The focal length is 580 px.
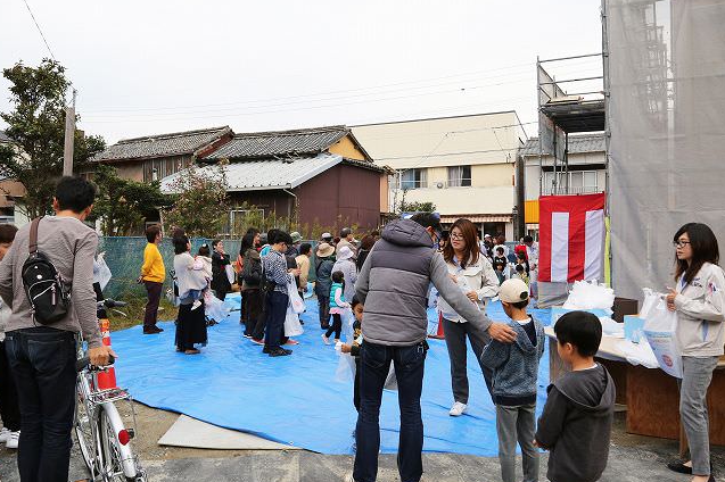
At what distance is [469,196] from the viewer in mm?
33463

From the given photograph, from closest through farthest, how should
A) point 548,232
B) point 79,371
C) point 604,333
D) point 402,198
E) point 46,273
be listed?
point 46,273 < point 79,371 < point 604,333 < point 548,232 < point 402,198

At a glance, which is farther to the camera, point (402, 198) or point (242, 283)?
point (402, 198)

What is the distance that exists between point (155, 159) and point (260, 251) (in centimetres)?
1802

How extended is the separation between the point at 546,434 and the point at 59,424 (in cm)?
254

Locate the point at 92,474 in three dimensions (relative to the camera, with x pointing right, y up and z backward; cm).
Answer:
(-178, -154, -375)

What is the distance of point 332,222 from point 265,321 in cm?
1427

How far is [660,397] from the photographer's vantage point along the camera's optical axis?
502 centimetres

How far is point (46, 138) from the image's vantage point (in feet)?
47.0

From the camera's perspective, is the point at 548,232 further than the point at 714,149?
Yes

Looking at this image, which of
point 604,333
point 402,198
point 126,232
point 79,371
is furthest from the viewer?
point 402,198

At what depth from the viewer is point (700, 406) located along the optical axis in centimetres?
396

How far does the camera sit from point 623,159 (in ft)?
25.5

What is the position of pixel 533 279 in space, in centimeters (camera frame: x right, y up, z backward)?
(425, -95, -1483)

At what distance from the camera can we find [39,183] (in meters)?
14.9

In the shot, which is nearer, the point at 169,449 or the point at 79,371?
the point at 79,371

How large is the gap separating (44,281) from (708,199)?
702cm

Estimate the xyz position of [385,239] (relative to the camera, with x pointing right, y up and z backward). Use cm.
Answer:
(14, 1, -379)

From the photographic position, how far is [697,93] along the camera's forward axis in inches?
279

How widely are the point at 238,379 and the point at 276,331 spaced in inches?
53.3

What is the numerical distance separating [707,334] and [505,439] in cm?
154

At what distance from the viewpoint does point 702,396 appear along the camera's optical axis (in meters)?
3.97

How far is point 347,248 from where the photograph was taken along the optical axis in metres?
9.35
